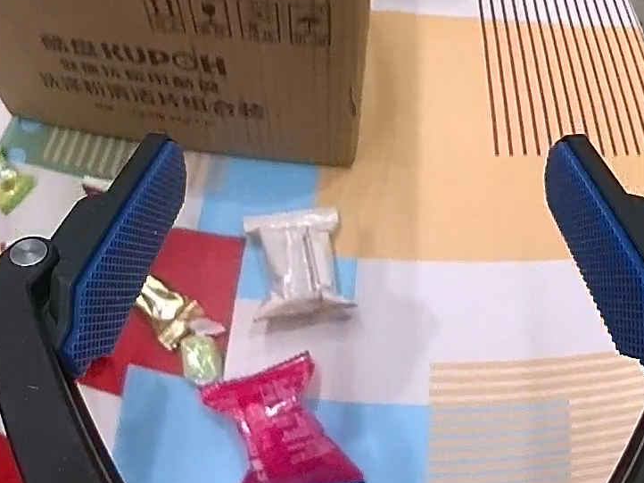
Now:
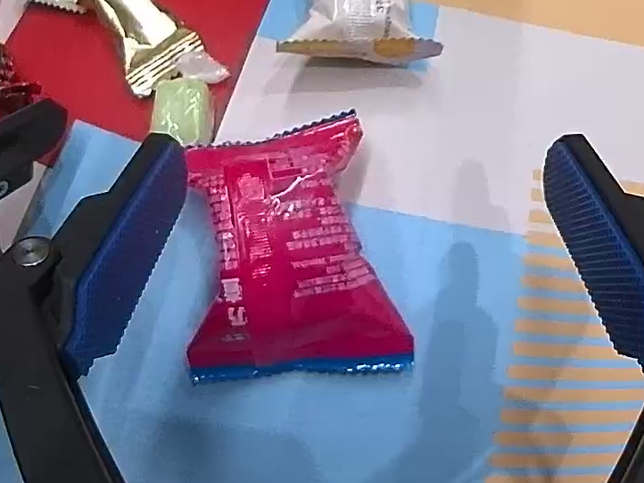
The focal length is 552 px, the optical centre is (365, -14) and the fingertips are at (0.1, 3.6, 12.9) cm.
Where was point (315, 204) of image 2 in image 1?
[293, 416]
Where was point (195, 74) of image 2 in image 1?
[202, 331]
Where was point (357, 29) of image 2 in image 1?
[301, 303]
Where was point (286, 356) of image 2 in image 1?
out of view
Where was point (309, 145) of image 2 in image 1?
[284, 378]
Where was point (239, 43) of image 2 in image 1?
[226, 304]
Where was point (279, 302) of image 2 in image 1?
[283, 466]
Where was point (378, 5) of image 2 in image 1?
[313, 287]
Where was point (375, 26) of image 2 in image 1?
[313, 300]
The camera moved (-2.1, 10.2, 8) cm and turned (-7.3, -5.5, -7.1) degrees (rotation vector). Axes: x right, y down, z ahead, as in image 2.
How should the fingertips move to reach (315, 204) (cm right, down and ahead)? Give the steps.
In image 1: (293, 416)
Lens distortion: too large to triangulate
Estimated depth ≈ 12.4 cm
Right of the camera ≈ -1.2 cm
Down from the camera ≈ 5.2 cm
From the fingertips = (right, down, depth) - fingertips = (-1.2, 5.2, 12.4) - (0.1, 3.6, 12.9) = (-1.3, 1.6, -0.5) cm
Would the fingertips close on that exact spot? maybe
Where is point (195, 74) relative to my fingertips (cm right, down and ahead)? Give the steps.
In image 1: (202, 331)
Lens distortion: too large to triangulate
Estimated depth ≈ 17.1 cm
Right of the camera ≈ -5.5 cm
Down from the camera ≈ 2.9 cm
From the fingertips = (right, down, depth) - fingertips = (-5.5, 2.9, 17.1) - (0.1, 3.6, 12.9) = (-5.6, -0.7, 4.2) cm
Would the fingertips close on that exact spot? no
